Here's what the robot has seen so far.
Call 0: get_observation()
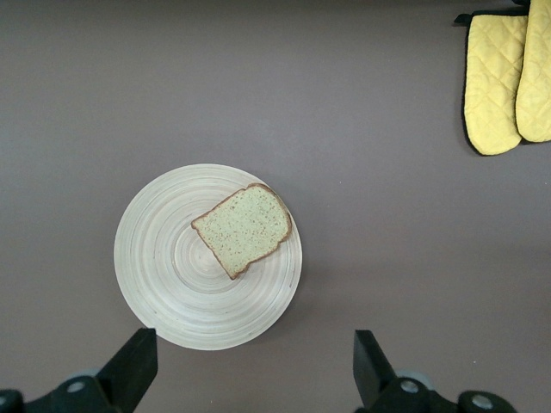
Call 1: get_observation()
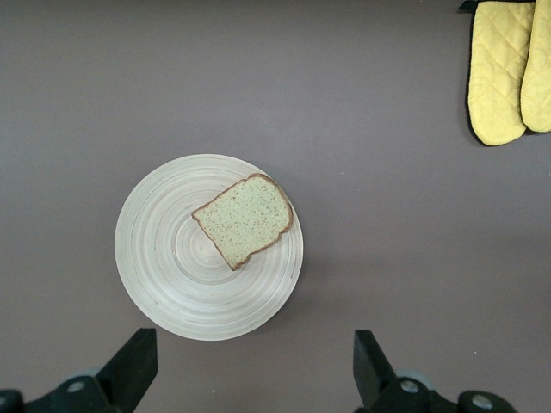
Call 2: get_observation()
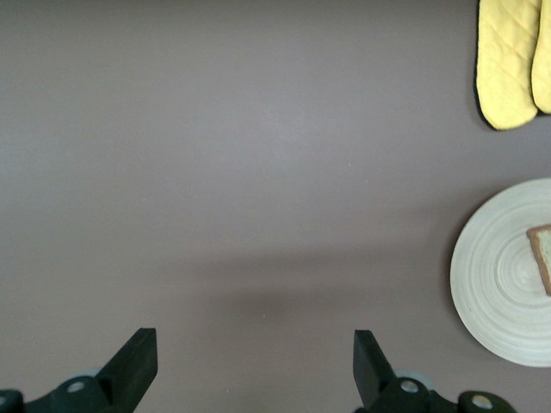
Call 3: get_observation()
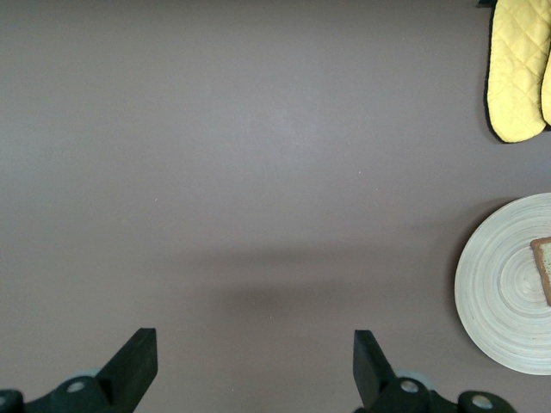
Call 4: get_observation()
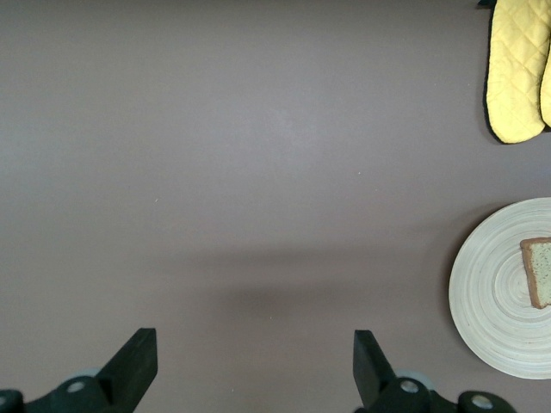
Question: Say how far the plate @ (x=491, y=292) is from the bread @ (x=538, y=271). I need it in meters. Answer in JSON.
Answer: {"value_m": 0.085}

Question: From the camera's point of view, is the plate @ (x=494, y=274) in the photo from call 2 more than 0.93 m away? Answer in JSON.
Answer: {"value": false}

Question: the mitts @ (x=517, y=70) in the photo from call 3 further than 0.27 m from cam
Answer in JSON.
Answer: {"value": true}

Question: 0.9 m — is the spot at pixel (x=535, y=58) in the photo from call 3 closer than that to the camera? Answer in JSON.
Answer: {"value": true}

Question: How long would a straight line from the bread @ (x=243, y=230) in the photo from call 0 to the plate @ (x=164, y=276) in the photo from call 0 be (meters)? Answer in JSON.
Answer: {"value_m": 0.162}

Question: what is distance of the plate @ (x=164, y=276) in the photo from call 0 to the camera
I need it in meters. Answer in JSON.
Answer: {"value_m": 0.557}

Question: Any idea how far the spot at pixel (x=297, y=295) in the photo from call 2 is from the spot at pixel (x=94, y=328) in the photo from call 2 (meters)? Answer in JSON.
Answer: {"value_m": 0.355}

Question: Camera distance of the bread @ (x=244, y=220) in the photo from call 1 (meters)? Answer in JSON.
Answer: {"value_m": 0.521}

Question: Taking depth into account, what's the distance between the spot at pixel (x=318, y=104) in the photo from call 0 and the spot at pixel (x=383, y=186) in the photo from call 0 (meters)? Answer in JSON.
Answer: {"value_m": 0.174}

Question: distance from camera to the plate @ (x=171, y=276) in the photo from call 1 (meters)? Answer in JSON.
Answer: {"value_m": 0.559}

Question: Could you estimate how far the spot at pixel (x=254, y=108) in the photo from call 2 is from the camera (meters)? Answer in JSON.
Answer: {"value_m": 0.535}

